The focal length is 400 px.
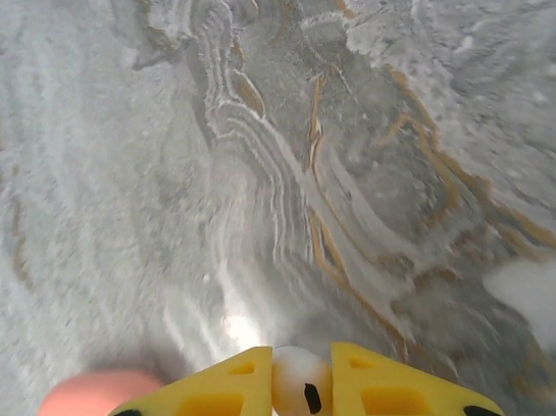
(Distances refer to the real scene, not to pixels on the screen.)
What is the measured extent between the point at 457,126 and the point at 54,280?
0.464 ft

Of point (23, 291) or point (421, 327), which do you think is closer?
point (421, 327)

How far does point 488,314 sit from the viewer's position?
0.313ft

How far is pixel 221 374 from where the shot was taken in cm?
7.6

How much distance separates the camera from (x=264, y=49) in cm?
11.8

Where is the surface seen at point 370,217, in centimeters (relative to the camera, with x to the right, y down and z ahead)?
(2.5, 0.3, 10.6)

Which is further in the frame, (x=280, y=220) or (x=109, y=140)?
(x=109, y=140)

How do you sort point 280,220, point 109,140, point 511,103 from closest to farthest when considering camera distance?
point 511,103, point 280,220, point 109,140

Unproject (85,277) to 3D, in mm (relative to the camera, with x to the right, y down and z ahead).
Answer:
(-67, 24, 140)

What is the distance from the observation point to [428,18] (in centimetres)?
10.2

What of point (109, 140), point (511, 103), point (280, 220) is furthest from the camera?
point (109, 140)

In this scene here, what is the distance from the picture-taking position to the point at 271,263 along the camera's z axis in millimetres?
116

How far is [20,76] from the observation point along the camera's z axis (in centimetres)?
15.2

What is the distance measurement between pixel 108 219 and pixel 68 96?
0.047m

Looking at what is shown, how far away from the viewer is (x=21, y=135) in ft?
0.498

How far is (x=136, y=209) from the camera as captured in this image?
0.133 meters

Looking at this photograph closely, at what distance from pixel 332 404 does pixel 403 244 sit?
4.3 centimetres

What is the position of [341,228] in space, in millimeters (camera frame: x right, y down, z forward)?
(17, 6, 109)

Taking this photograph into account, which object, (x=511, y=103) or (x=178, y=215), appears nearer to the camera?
(x=511, y=103)

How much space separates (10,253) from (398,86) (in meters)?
0.149

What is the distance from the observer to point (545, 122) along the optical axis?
9.2 cm

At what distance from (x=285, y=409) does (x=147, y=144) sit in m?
0.091

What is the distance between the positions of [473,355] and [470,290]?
1.6 centimetres
